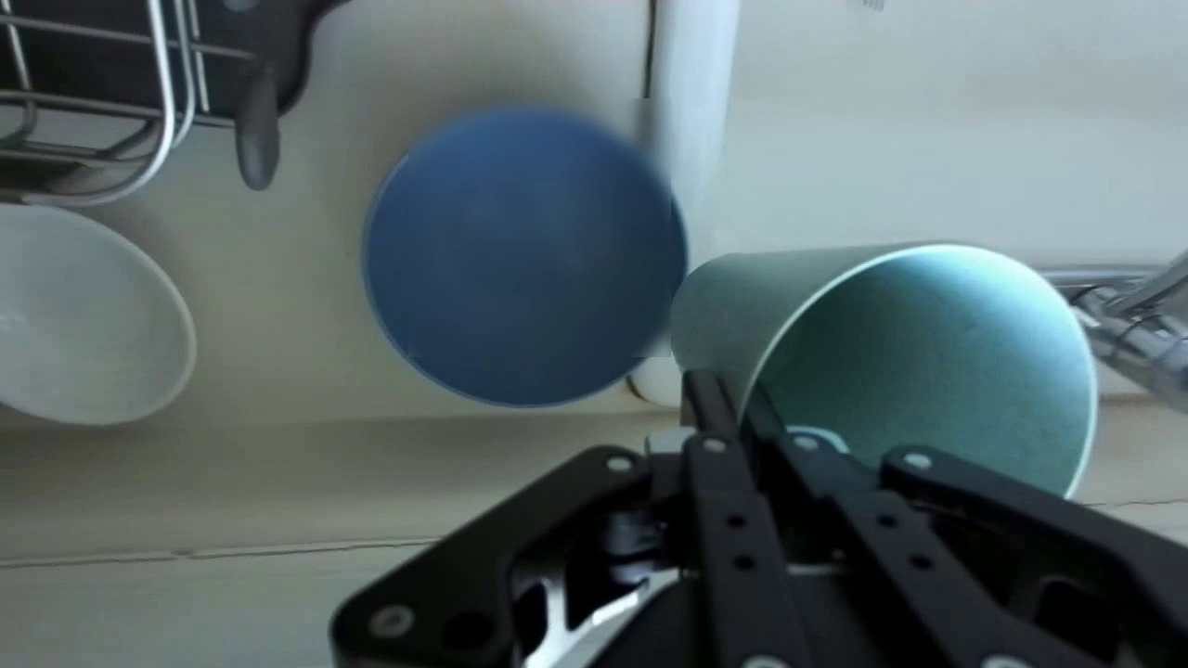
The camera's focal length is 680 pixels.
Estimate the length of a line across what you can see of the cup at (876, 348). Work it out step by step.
Actual size ≈ 11.5 cm
Opposite edges: (672, 316), (1095, 383)
Size in pixels = √((1095 - 672)² + (383 - 316)²) = 428 px
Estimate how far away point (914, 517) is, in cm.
9.8
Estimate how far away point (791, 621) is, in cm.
7.5
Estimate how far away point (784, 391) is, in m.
0.24
